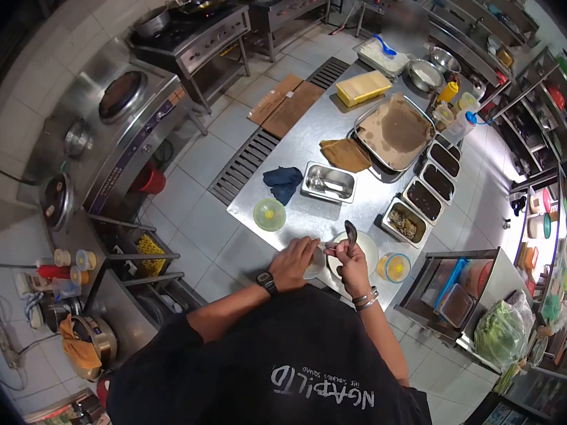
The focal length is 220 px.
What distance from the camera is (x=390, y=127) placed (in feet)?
2.579

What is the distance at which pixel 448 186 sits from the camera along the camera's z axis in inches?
25.34

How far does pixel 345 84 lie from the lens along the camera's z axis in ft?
2.549

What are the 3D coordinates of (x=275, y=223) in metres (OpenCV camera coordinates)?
(-0.027, 0.036, 0.713)

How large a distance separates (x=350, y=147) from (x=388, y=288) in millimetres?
536

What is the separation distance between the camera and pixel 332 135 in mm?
803

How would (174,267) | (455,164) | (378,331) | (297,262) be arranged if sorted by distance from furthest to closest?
(174,267) > (455,164) > (297,262) > (378,331)

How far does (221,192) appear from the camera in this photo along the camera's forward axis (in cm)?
155.8

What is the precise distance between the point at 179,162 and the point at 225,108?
23.31 inches

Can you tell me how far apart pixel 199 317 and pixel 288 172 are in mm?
541

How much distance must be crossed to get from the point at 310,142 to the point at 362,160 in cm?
21.1

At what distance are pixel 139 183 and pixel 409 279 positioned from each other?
2039 millimetres

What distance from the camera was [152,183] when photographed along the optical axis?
54.77 inches

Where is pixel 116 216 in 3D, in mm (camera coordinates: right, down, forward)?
(-1284, 29, 1317)

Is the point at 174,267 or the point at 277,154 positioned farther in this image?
the point at 174,267

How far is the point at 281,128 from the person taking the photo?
5.338 feet

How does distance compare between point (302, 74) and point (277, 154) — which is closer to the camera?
point (277, 154)

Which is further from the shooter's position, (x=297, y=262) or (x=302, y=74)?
(x=302, y=74)

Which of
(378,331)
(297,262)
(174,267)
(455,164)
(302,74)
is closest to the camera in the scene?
(378,331)

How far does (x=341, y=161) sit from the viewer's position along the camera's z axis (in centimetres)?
76.8

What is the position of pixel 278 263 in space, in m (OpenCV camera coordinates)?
(-0.012, 0.120, 0.512)

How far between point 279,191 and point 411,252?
0.540 m

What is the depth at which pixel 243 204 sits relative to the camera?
0.776 meters
